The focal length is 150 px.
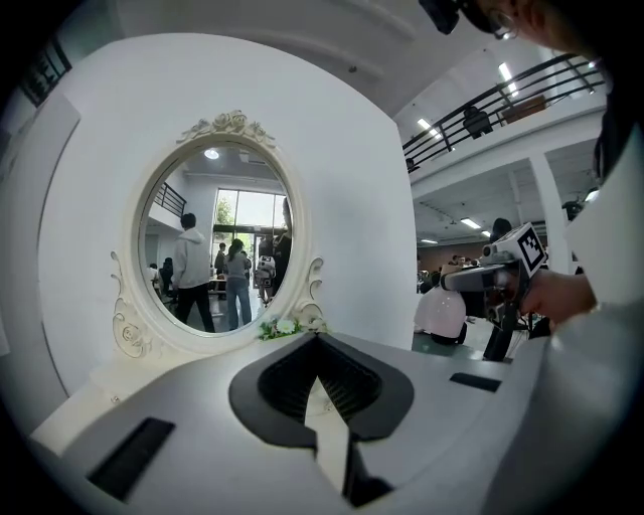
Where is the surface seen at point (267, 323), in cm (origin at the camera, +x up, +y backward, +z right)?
(-15.9, -33.7, -13.0)

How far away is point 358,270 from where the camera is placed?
53.3 cm

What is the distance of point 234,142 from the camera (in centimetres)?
36.0

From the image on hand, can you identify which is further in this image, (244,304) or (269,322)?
(244,304)

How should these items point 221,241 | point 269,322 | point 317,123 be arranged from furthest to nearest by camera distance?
point 317,123 > point 221,241 > point 269,322

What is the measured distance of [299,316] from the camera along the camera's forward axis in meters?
0.402

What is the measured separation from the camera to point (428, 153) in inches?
87.40

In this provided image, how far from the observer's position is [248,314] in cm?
38.2

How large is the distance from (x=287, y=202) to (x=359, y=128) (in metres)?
0.553

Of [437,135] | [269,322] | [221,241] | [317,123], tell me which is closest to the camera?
[269,322]

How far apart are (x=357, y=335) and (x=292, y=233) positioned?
43.0cm

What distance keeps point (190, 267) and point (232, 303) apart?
0.158 metres

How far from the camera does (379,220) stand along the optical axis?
583 millimetres

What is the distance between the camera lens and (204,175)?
35.9cm

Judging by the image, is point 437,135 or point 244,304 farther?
point 437,135

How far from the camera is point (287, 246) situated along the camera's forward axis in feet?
1.378

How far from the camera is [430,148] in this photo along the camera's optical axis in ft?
7.011

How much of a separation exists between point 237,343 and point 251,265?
0.708 ft

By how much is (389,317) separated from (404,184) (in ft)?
2.091

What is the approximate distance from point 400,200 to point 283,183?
0.541 metres

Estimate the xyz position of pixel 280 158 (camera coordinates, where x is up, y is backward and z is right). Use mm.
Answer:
(288, -390, -120)

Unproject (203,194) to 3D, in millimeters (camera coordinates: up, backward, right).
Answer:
(183, -362, -344)
